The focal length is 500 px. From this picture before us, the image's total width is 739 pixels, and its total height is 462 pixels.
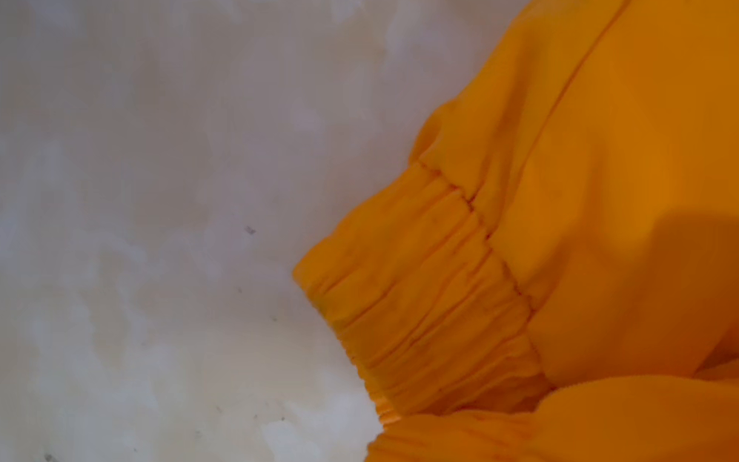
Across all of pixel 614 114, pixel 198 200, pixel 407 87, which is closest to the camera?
pixel 614 114

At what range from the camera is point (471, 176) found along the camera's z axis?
4.36 inches

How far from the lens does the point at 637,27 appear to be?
0.10 metres

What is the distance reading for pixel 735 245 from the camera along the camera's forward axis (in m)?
0.09

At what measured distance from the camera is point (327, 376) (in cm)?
15.5

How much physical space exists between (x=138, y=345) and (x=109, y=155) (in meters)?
0.06

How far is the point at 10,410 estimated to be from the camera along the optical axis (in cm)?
19.3

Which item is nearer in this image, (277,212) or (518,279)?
(518,279)

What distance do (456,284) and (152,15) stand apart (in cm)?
11.5

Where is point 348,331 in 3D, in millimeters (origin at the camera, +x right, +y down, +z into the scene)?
(-4, 21, 111)

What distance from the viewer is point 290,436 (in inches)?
6.33

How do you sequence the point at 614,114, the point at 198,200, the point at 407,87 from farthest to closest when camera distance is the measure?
the point at 198,200 → the point at 407,87 → the point at 614,114

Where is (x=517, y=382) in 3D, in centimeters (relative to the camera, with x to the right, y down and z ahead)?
(3.4, 3.2, 10.8)

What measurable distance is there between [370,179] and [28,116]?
0.364 ft

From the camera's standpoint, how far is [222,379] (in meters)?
0.17

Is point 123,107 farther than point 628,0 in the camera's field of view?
Yes

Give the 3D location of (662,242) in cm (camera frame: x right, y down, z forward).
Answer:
(5.9, 0.2, 9.6)

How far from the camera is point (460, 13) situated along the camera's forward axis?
0.13 metres

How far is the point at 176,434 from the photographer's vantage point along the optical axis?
174 mm

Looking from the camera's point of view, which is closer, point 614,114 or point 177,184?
point 614,114

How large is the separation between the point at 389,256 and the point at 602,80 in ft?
0.18

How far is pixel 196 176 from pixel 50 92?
0.05 meters

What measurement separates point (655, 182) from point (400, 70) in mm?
72
